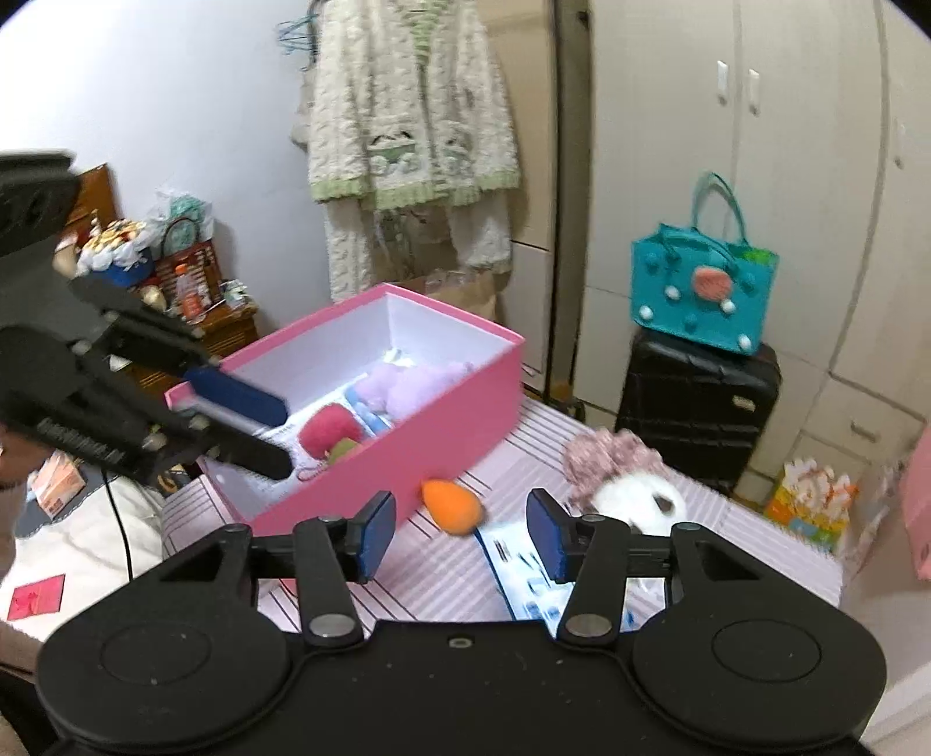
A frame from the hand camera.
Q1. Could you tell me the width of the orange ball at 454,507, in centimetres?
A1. Best guess: 3.8 centimetres.

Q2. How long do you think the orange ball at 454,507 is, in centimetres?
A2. Best guess, 5.6 centimetres.

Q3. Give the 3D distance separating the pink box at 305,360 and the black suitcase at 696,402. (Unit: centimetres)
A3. Roughly 77.7 centimetres in a straight line.

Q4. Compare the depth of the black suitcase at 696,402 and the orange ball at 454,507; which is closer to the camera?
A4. The orange ball sits closer.

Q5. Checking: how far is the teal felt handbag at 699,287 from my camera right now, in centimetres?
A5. That's 73.0 centimetres.

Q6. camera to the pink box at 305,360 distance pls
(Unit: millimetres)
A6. 464 millimetres or so.

